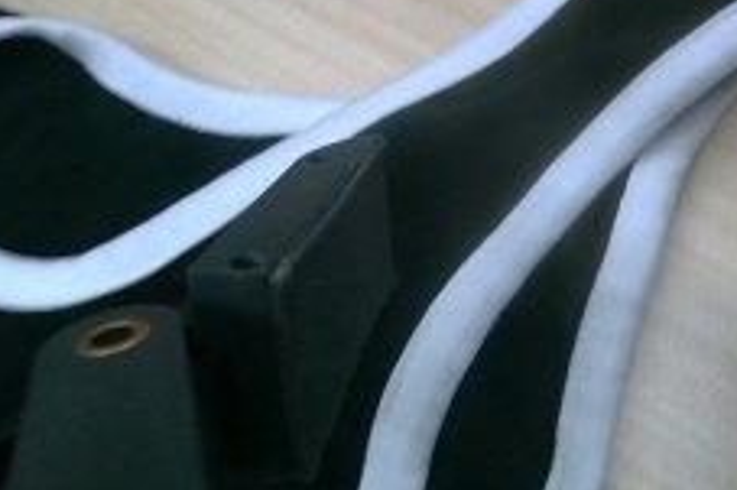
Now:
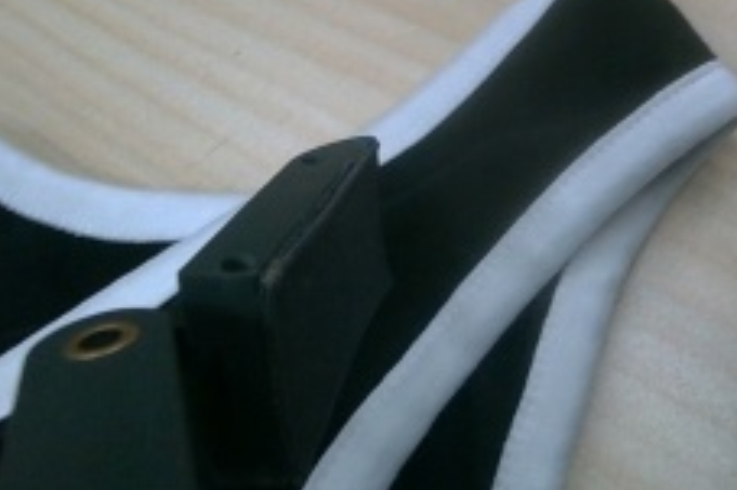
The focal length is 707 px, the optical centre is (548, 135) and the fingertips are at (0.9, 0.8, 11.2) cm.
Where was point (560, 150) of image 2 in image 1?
[630, 63]
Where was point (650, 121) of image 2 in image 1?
[703, 44]
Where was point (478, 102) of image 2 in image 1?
[552, 26]
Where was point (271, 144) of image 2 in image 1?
[365, 60]
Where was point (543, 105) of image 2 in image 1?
[613, 28]
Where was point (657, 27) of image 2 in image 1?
out of view
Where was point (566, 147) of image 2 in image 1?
[635, 61]
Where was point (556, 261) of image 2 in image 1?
[620, 163]
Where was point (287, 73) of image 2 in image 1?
[376, 3]
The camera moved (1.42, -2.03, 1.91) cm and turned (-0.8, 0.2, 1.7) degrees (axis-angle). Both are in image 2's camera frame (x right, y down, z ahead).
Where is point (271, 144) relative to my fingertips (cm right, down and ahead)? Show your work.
Same point in image 1: (365, 60)
Lens distortion: small
Corrected for the turn = (365, 60) rotated by (0.8, -0.2, -1.7) degrees = (360, 55)
Parallax in x = 360 - 271 = 89 px
Pixels from centre = 360 - 548 = -188 px
Depth = (focal length · move right - pixels from centre · move ahead) / parallax = (707 · 1.42 - (-188) · 1.91) / 89 = (1003.94 - (-359.08)) / 89 = 1363.02 / 89 = 15.3 cm
Right of the camera = (x - centre x) · depth / focal length = (271 - 548) · 15.3 / 707 = -6.0 cm
Down from the camera = (y - centre y) · depth / focal length = (144 - 135) · 15.3 / 707 = 0.2 cm
From the fingertips = (right, down, depth) - fingertips = (-6.0, 0.2, 15.3) - (0.9, 0.8, 11.2) = (-6.9, -0.6, 4.1) cm
Between the fingers? no
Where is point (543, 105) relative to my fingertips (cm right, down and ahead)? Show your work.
Same point in image 1: (613, 28)
Lens distortion: small
Corrected for the turn = (613, 28) rotated by (0.8, -0.2, -1.7) degrees = (607, 16)
Parallax in y = 16 - 105 = -89 px
Pixels from centre = 16 - 135 = -119 px
Depth = (focal length · move down - pixels from centre · move ahead) / parallax = (707 · (-2.03) - (-119) · 1.91) / (-89) = (-1435.21 - (-227.29)) / (-89) = -1207.92 / (-89) = 13.6 cm
Right of the camera = (x - centre x) · depth / focal length = (543 - 548) · 13.6 / 707 = -0.1 cm
Down from the camera = (y - centre y) · depth / focal length = (105 - 135) · 13.6 / 707 = -0.6 cm
From the fingertips = (right, down, depth) - fingertips = (-0.1, -0.6, 13.6) - (0.9, 0.8, 11.2) = (-1.0, -1.4, 2.4) cm
Between the fingers? no
